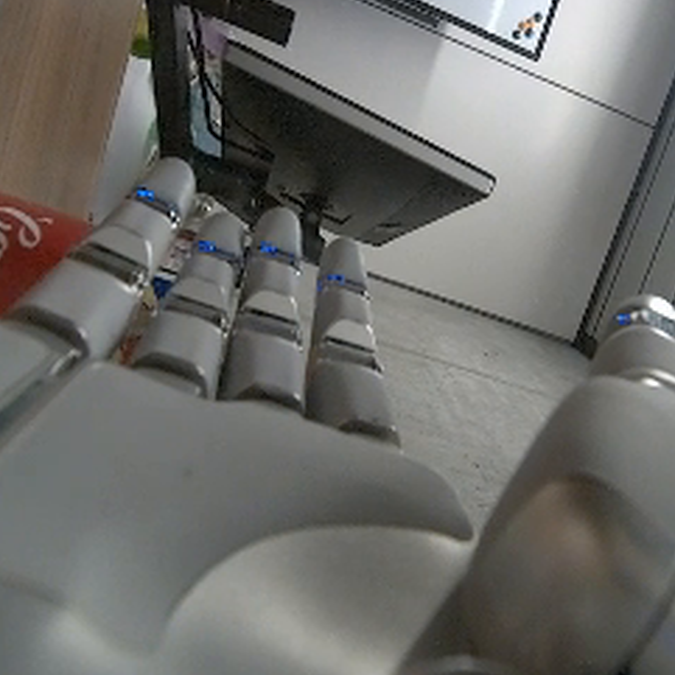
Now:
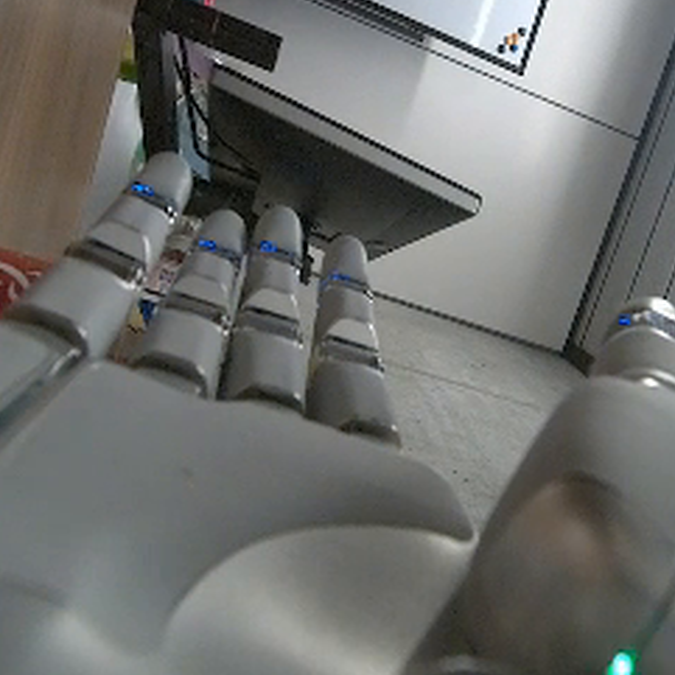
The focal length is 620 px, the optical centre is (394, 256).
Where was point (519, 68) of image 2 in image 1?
[534, 54]
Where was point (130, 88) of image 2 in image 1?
[143, 64]
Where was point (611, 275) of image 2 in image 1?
[626, 263]
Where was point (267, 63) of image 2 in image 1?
[280, 37]
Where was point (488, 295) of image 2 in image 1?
[500, 281]
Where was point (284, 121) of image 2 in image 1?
[297, 99]
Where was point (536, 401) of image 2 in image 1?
[546, 390]
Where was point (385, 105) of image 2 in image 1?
[399, 86]
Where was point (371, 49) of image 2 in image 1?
[386, 34]
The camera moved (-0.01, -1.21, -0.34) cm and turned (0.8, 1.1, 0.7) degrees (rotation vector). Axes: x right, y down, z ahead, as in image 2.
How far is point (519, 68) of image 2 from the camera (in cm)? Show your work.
Match in image 1: (534, 54)
Lens distortion: small, but non-square pixels can throw off triangulation
Depth ≈ 207.0 cm
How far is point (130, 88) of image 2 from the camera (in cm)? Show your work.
Match in image 1: (143, 64)
Lens distortion: small, but non-square pixels can throw off triangulation
Depth ≈ 78.8 cm
